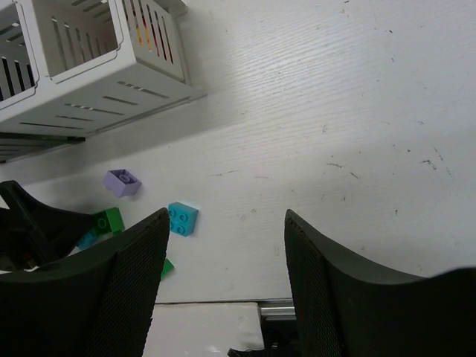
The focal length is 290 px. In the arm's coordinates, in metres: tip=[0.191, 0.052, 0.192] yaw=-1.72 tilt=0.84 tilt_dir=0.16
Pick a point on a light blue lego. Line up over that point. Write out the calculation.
Light blue lego: pixel (182, 213)
Going straight down, the gripper lands at: (287, 182)
Gap right in the image ≈ -0.120 m
Gap up in the image ≈ -0.039 m
Image right, in the arm's axes = (cos(yaw), sin(yaw)) = (cos(-1.72), sin(-1.72)) = (-0.149, -0.989)
Image up, in the arm's axes = (-sin(yaw), cos(yaw)) = (0.989, -0.149)
Move = gap right × image right + gap up × image up = -0.120 × (-0.149, -0.989) + (-0.039) × (0.989, -0.149) = (-0.021, 0.124) m
New position = tip + move = (0.191, 0.052) + (-0.021, 0.124) = (0.170, 0.176) m
Distance to move = √((-0.021)² + 0.124²) = 0.126 m
Lined up to begin with (within 0.02 m)? 0.126 ≥ 0.02, so no
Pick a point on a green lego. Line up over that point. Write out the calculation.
Green lego: pixel (108, 222)
Going straight down, the gripper lands at: (287, 182)
Gap right in the image ≈ -0.235 m
Gap up in the image ≈ -0.061 m
Image right, in the arm's axes = (cos(yaw), sin(yaw)) = (cos(-1.72), sin(-1.72)) = (-0.149, -0.989)
Image up, in the arm's axes = (-sin(yaw), cos(yaw)) = (0.989, -0.149)
Move = gap right × image right + gap up × image up = -0.235 × (-0.149, -0.989) + (-0.061) × (0.989, -0.149) = (-0.025, 0.242) m
New position = tip + move = (0.191, 0.052) + (-0.025, 0.242) = (0.166, 0.294) m
Distance to move = √((-0.025)² + 0.242²) = 0.243 m
Lined up to begin with (within 0.02 m)? 0.243 ≥ 0.02, so no
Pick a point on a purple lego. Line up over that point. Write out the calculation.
Purple lego: pixel (120, 181)
Going straight down, the gripper lands at: (287, 182)
Gap right in the image ≈ -0.199 m
Gap up in the image ≈ -0.004 m
Image right, in the arm's axes = (cos(yaw), sin(yaw)) = (cos(-1.72), sin(-1.72)) = (-0.149, -0.989)
Image up, in the arm's axes = (-sin(yaw), cos(yaw)) = (0.989, -0.149)
Move = gap right × image right + gap up × image up = -0.199 × (-0.149, -0.989) + (-0.004) × (0.989, -0.149) = (0.026, 0.197) m
New position = tip + move = (0.191, 0.052) + (0.026, 0.197) = (0.217, 0.249) m
Distance to move = √(0.026² + 0.197²) = 0.199 m
Lined up to begin with (within 0.02 m)? 0.199 ≥ 0.02, so no
